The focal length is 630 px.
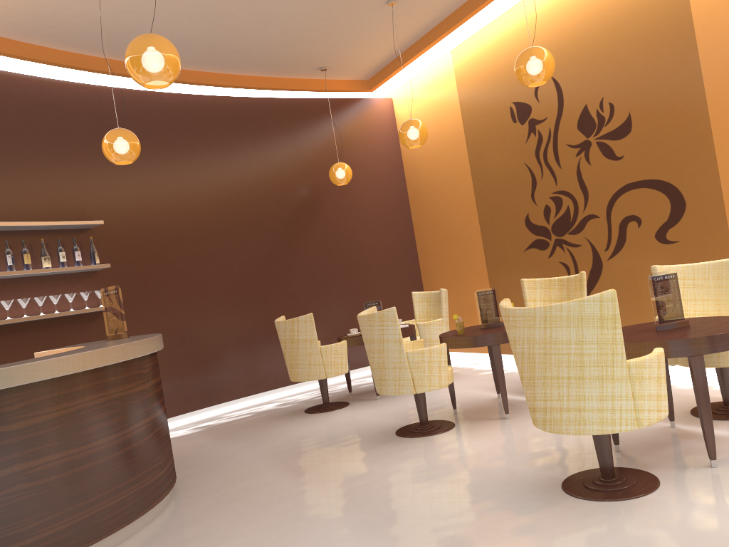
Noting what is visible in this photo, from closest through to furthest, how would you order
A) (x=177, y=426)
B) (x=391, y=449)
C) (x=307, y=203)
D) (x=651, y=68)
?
(x=391, y=449), (x=651, y=68), (x=177, y=426), (x=307, y=203)

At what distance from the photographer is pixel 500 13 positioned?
6.87 m

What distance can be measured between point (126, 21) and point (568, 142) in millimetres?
4411

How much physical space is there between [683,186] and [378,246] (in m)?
4.33

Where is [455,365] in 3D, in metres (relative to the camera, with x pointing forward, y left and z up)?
(8.10, -1.16, -1.17)

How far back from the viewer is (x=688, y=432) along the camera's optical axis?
12.7 ft

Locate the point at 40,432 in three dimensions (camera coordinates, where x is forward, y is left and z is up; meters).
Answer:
(3.20, 1.64, -0.81)

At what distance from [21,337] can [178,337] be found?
1.67 metres

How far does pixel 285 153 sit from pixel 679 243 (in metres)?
4.88

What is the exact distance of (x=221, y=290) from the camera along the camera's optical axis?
7547mm

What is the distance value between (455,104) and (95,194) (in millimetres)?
4323

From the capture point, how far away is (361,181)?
8767 millimetres

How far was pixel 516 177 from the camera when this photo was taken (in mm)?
7037

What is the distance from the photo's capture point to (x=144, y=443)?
3.84m

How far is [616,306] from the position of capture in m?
2.87

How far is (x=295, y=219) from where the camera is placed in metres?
8.23

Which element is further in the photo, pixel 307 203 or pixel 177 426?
pixel 307 203

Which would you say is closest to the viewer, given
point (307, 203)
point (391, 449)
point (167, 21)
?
point (391, 449)

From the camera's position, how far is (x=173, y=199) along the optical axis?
287 inches

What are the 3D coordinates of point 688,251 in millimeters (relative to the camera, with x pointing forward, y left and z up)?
(5293, -2719, 188)

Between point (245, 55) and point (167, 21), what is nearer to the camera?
point (167, 21)

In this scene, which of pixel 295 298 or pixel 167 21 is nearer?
pixel 167 21

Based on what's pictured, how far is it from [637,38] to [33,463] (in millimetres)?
5495
